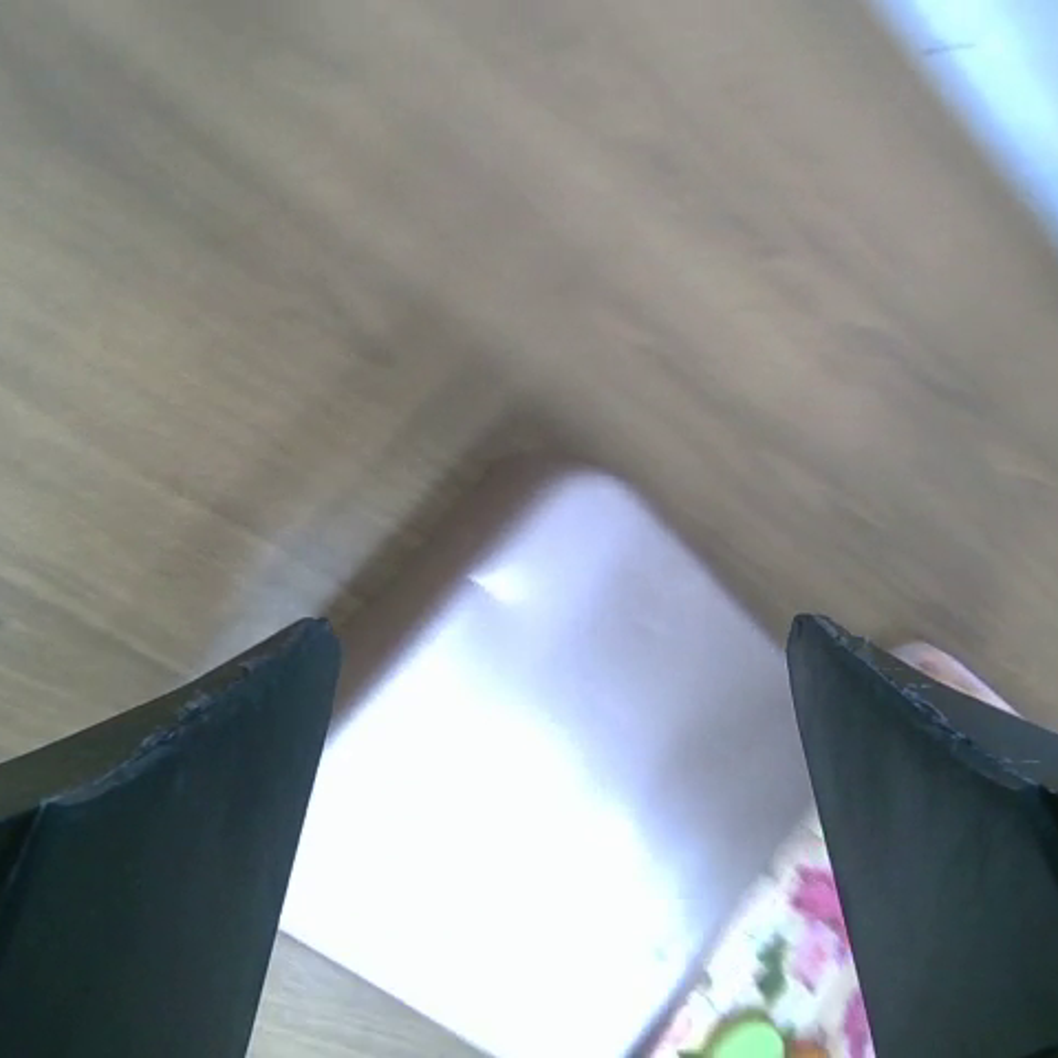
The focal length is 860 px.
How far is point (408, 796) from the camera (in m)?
0.276
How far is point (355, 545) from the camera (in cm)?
32.6
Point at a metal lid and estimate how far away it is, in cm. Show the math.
Pixel: (541, 816)
Edge pixels: (402, 999), (708, 573)
Size in the image = sqrt((708 - 402)^2 + (999 - 573)^2) = 525 px
Physical size: about 17.9 cm
Distance from the camera = focal length * physical size / size in the image = 860 * 17.9 / 525 = 29.3 cm
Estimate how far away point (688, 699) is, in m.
0.310
